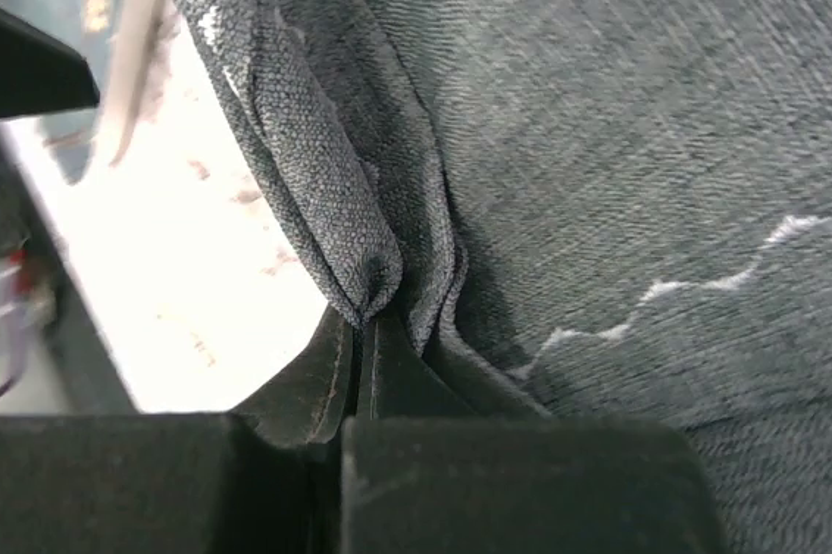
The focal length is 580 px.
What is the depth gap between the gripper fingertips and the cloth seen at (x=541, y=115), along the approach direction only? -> That'd be 0.9 cm.
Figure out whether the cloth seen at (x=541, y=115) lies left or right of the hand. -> I'm going with right.
